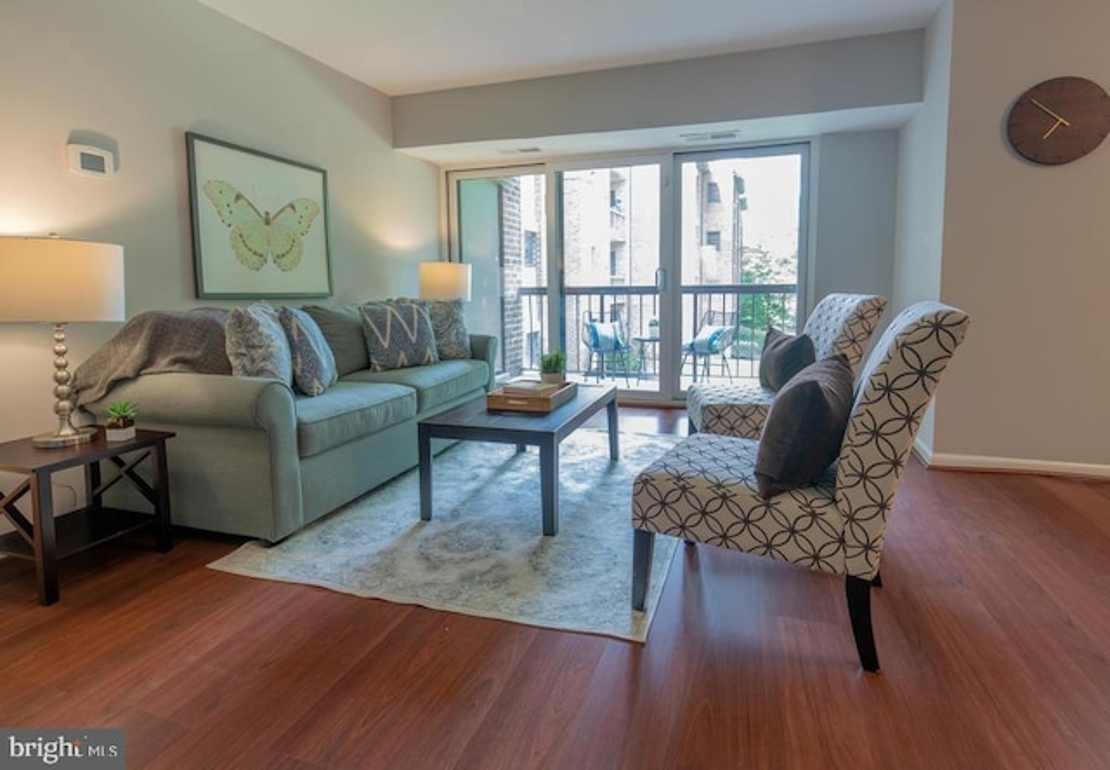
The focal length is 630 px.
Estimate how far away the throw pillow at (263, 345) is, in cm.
268.4
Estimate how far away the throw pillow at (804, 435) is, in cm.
167.2
